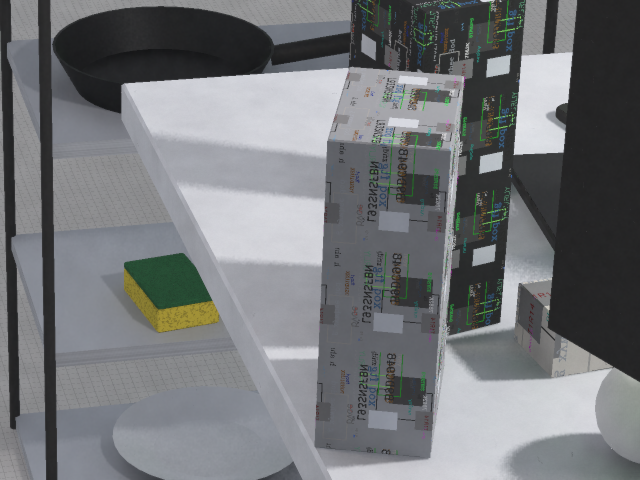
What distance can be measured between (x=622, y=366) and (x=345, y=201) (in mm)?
174

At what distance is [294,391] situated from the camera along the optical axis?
126.1 cm

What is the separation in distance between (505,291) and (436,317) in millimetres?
216

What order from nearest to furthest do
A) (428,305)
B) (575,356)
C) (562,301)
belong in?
(562,301), (428,305), (575,356)

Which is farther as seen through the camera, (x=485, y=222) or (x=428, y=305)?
(x=485, y=222)

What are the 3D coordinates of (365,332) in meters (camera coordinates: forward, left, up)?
(1.176, -0.023, -0.047)

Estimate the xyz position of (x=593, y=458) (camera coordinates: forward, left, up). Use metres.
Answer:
(1.210, -0.142, -0.113)

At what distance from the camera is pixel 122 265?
2.69 metres

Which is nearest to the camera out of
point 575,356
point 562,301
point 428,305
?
point 562,301

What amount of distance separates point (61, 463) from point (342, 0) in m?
1.70

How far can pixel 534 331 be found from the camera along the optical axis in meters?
1.30

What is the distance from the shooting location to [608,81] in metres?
1.01

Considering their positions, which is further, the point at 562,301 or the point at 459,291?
the point at 459,291

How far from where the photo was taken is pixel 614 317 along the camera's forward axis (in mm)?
1045

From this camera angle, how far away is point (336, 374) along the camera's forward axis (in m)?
1.19

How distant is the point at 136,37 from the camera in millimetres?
2621

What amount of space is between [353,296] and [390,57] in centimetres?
16.0

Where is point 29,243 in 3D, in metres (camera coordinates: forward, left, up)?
(2.731, 0.340, -0.004)

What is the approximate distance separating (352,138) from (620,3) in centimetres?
18.8

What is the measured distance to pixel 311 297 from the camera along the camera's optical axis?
4.464ft

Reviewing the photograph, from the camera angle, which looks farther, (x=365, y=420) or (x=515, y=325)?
(x=515, y=325)

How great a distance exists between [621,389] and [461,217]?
0.525 ft

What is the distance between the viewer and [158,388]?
2962 millimetres
